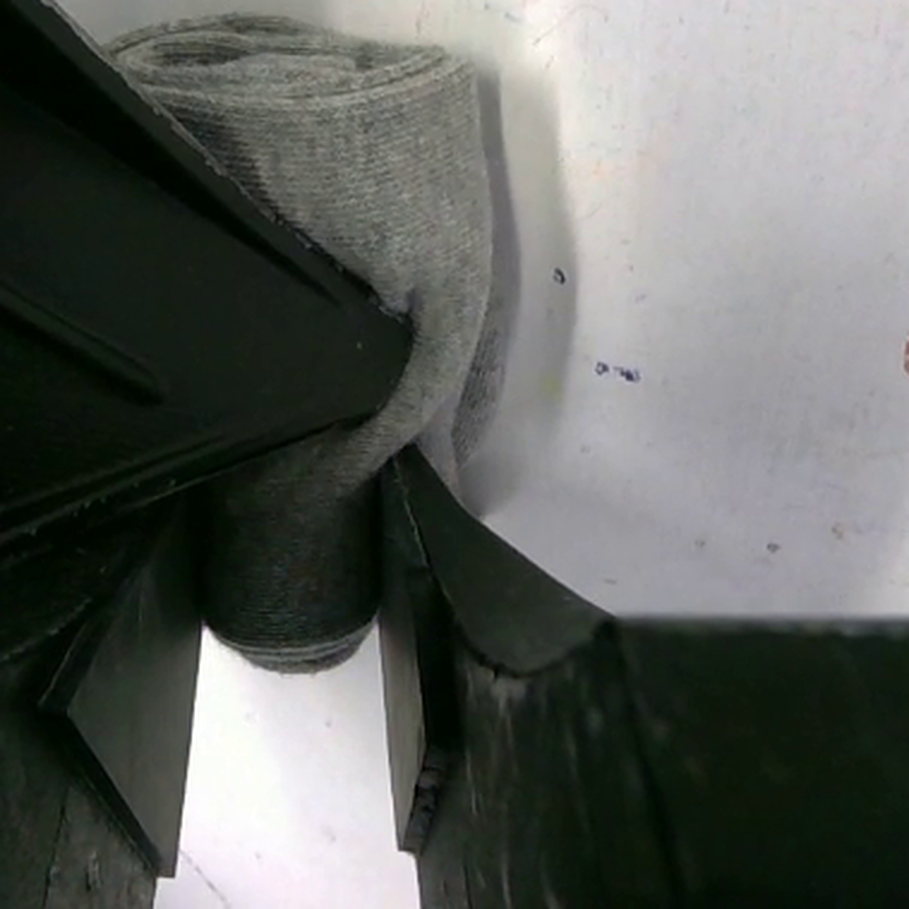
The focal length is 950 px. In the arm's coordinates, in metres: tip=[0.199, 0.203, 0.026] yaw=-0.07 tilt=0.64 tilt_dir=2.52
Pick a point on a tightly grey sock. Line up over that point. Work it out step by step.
Tightly grey sock: pixel (341, 130)
Going straight down, the gripper lands at: (358, 384)
Gap right in the picture ≈ 0.013 m
Gap up in the picture ≈ 0.056 m
Picture right, in the arm's axes = (cos(yaw), sin(yaw)) = (cos(-0.07), sin(-0.07)) = (0.998, -0.070)
Picture up, in the arm's axes = (-sin(yaw), cos(yaw)) = (0.070, 0.998)
Move = gap right · picture right + gap up · picture up = 0.013 · (0.998, -0.070) + 0.056 · (0.070, 0.998) = (0.017, 0.055) m
Target = tip + move = (0.199, 0.203) + (0.017, 0.055) = (0.216, 0.258) m
Length of the move = √(0.017² + 0.055²) = 0.058 m
Lined up before moving (within 0.02 m)? 0.058 ≥ 0.02, so no
